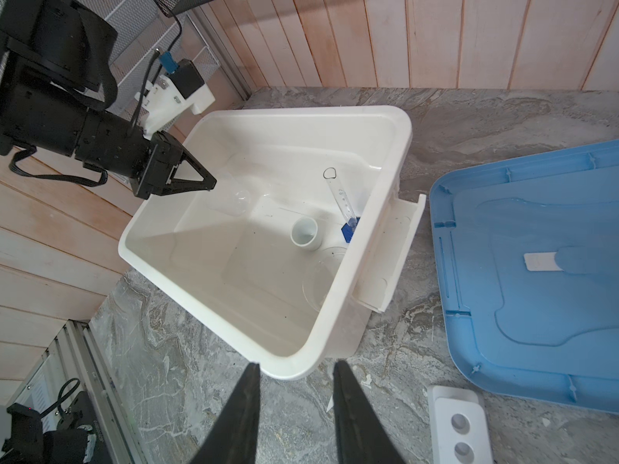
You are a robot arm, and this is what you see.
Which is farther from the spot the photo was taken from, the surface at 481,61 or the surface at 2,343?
The surface at 2,343, it's more distant.
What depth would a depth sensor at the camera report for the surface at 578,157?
Its depth is about 31.6 cm.
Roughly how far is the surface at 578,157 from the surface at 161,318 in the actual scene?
It's about 66.3 cm.
